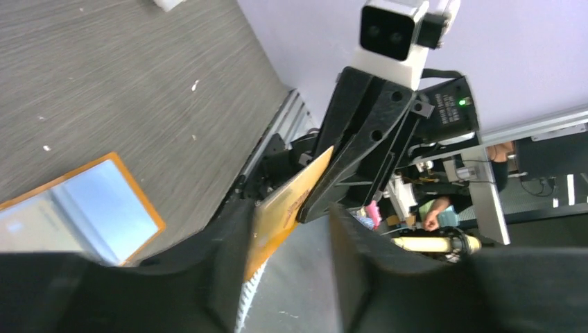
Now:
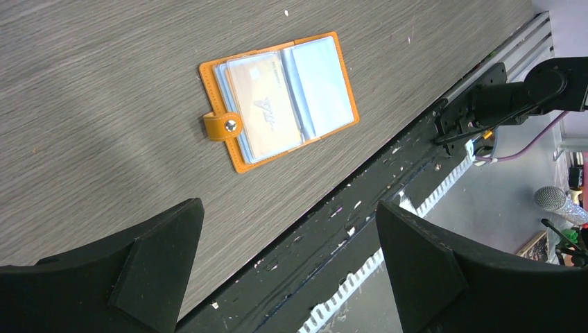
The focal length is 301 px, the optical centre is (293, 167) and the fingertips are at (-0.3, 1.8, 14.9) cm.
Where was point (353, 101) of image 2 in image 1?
[153, 211]
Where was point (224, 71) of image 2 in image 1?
out of view
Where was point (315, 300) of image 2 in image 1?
out of view
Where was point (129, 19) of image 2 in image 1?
out of view
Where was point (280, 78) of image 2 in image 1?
[55, 220]
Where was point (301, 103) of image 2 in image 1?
[93, 236]
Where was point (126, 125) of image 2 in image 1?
out of view
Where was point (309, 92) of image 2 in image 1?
[99, 221]
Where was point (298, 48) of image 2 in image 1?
[71, 182]
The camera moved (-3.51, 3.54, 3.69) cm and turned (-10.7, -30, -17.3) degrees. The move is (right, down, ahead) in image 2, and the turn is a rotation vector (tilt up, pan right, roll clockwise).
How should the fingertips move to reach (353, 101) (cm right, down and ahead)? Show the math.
Match in image 1: (153, 211)
Lens distortion: small
With the camera's turn undone = (153, 211) rotated by (10.7, 30, 17.3) degrees = (320, 136)
Disparity in y = 136 - 101 = 35 px
Pixels from centre = 136 - 167 = -31 px
Depth = (focal length * move down - pixels from centre * move ahead) / disparity = (301 * 3.54 - (-31) * 3.69) / 35 = (1065.54 - (-114.39)) / 35 = 1179.93 / 35 = 33.7 cm
Right of the camera = (x - centre x) * depth / focal length = (353 - 293) * 33.7 / 301 = 6.7 cm
Down from the camera = (y - centre y) * depth / focal length = (101 - 167) * 33.7 / 301 = -7.4 cm
From the fingertips = (right, down, depth) - fingertips = (6.7, -7.4, 33.7) - (-0.3, 1.8, 14.9) = (7.0, -9.2, 18.8) cm
Is that point where the fingertips would close? no
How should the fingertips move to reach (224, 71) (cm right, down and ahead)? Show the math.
Match in image 1: out of view, so can't triangulate
Estimated depth ≈ 26.3 cm
Right of the camera = (x - centre x) * depth / focal length = (224 - 293) * 26.3 / 301 = -6.0 cm
Down from the camera = (y - centre y) * depth / focal length = (71 - 167) * 26.3 / 301 = -8.4 cm
From the fingertips = (right, down, depth) - fingertips = (-6.0, -8.4, 26.3) - (-0.3, 1.8, 14.9) = (-5.7, -10.2, 11.4) cm
Is that point where the fingertips would close? no
